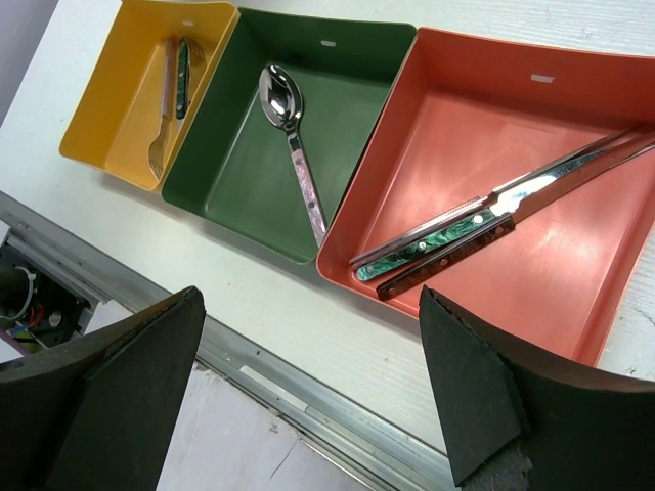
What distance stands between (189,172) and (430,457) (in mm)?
330

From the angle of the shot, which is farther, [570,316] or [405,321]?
[405,321]

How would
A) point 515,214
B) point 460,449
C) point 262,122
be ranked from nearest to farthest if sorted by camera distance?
point 460,449 < point 515,214 < point 262,122

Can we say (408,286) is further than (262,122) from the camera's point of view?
No

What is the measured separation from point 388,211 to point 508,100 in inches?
5.07

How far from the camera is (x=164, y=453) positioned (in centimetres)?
11.5

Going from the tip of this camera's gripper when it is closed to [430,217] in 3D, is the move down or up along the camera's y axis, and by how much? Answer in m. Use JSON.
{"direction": "up", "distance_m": 0.044}

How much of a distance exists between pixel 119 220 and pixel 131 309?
0.112 m

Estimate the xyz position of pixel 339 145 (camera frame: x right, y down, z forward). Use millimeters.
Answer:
(11, -99, 375)

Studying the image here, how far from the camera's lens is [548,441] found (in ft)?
0.209

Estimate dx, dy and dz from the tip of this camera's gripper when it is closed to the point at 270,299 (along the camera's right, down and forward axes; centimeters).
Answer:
(-4.7, 2.8, 22.3)

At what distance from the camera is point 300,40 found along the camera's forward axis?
0.376m

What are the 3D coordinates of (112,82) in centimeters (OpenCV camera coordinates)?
(-26.1, -20.5, 48.0)

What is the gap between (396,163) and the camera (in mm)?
343

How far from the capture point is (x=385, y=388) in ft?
1.032

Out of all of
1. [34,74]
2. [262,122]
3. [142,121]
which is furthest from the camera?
[34,74]

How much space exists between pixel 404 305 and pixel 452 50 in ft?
0.641

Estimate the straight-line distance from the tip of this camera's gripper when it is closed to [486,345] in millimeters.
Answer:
72

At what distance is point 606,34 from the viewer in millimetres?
301

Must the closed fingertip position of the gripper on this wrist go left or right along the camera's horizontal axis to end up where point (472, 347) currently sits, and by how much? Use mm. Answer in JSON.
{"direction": "right", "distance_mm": 41}

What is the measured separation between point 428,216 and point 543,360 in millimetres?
252

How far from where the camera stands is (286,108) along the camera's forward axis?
1.285ft

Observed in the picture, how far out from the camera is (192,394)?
37.9cm

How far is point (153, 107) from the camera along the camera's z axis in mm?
493

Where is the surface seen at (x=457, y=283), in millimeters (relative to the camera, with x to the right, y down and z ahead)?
(99, 25, 306)

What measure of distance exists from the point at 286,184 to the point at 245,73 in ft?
0.420

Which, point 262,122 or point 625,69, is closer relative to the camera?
point 625,69
